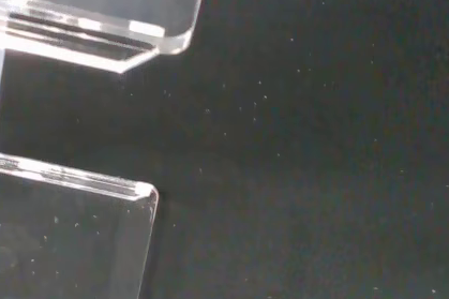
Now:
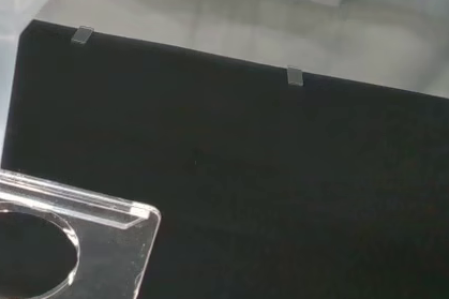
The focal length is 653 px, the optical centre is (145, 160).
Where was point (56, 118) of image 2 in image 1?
out of view
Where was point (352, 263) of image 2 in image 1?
out of view
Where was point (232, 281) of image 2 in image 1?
out of view
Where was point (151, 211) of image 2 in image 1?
out of view
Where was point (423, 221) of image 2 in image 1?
out of view
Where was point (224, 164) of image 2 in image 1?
out of view
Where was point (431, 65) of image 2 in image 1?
out of view
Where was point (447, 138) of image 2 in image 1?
out of view
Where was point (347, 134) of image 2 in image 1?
out of view
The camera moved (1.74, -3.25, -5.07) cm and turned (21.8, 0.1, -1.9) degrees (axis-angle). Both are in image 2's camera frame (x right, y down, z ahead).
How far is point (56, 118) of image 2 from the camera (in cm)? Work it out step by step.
Same point in image 1: out of view, so can't triangulate
Estimated depth ≈ 63.2 cm
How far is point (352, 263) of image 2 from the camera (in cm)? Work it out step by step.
Same point in image 1: out of view, so can't triangulate
Estimated depth ≈ 51.4 cm
